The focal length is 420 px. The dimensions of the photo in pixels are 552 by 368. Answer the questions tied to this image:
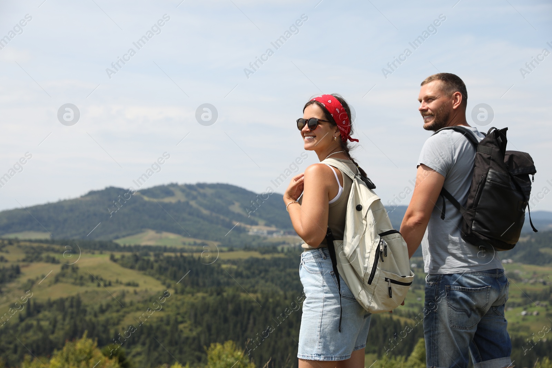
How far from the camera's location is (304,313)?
2504mm

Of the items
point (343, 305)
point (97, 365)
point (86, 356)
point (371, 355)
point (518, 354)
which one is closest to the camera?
point (343, 305)

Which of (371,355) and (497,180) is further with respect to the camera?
(371,355)

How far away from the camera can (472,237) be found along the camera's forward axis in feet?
8.48

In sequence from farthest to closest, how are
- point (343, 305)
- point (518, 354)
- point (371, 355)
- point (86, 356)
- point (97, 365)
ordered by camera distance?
point (371, 355), point (518, 354), point (86, 356), point (97, 365), point (343, 305)

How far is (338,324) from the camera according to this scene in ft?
7.82

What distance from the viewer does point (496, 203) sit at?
2.54m

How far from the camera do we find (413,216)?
8.62 feet

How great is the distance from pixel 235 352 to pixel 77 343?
19669mm

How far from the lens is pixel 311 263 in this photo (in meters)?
2.49

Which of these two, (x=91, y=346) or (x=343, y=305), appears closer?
(x=343, y=305)

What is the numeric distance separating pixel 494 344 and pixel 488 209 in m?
0.89

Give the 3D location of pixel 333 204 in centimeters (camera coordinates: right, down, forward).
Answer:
(34, 12, 249)

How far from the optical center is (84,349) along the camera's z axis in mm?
32500

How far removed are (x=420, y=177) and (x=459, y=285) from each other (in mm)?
703

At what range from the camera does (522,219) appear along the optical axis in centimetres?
259

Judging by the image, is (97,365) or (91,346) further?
(91,346)

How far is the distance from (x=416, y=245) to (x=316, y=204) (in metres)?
0.76

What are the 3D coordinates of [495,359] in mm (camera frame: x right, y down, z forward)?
(1403, 1126, 2715)

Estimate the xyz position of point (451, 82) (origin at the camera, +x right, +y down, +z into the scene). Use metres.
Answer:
(1.19, -0.69, 2.88)

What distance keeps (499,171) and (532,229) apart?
29.6 inches

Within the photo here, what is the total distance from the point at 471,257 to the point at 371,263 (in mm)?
701

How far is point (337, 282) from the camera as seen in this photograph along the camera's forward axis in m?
2.44
